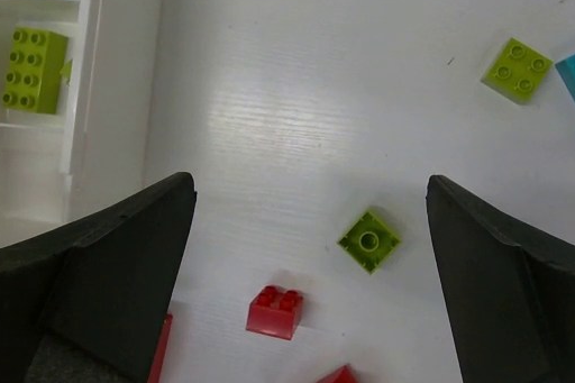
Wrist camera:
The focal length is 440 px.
[request] In a Ken Burns effect going from the small red brick at (274, 311) to the yellow-green brick at (518, 70), does the view drift right or left?
[reply] Right.
[request] Is this statement false or true: the yellow-green brick at (518, 70) is not to the left of the small red brick at (274, 311)?
[reply] True.
